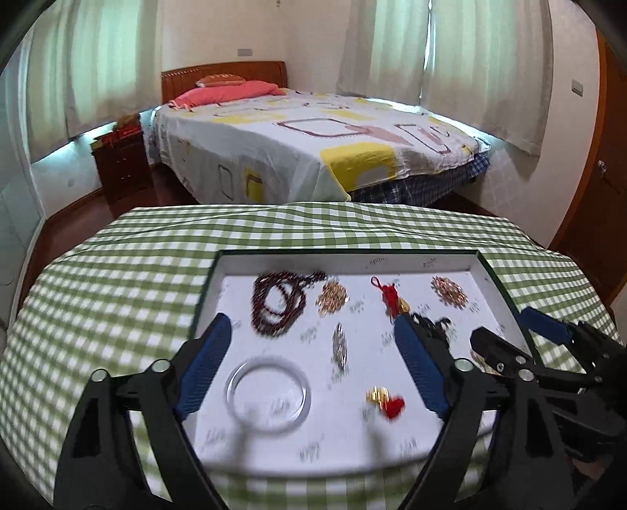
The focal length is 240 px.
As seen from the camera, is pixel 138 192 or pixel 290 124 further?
pixel 138 192

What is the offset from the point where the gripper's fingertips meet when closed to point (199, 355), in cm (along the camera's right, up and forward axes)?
(-4.2, -0.3, -5.4)

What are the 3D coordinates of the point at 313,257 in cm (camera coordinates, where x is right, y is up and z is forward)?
(0.0, -0.5, 26.1)

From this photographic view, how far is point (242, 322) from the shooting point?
22.1cm

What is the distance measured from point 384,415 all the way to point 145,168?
2108 millimetres

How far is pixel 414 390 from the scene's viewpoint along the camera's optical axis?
0.566 feet

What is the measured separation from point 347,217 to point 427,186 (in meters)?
0.50

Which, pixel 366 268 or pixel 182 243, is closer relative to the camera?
pixel 366 268

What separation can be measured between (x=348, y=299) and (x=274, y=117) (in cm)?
67.9

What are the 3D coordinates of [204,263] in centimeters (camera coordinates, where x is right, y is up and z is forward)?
(-13.6, -1.3, 28.1)

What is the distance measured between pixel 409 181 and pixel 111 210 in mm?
1935

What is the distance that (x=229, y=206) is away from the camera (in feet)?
1.43

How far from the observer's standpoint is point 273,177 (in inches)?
20.01

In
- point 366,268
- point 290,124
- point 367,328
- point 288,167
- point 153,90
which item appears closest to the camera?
point 367,328

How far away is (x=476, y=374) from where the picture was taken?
6.2 centimetres

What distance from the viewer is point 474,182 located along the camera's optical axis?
4.443 ft

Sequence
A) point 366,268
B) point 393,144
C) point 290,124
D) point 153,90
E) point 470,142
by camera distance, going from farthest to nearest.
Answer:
point 153,90
point 470,142
point 290,124
point 393,144
point 366,268

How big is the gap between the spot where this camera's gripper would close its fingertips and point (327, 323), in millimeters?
102

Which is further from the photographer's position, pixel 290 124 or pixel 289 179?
pixel 290 124

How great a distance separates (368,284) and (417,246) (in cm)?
9.9

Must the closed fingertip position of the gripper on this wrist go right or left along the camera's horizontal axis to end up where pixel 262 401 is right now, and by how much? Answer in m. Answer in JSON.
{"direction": "left", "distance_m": 0.040}

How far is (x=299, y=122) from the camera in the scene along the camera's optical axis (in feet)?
2.11

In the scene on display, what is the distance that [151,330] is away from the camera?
20.1 cm

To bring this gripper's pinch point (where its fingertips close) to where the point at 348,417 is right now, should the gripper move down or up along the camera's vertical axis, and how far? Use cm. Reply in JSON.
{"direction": "down", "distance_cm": 9.4}

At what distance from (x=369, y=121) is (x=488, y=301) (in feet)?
2.51

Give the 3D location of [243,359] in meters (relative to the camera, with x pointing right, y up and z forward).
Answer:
(-0.061, -0.093, 0.191)

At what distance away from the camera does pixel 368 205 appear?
0.44 metres
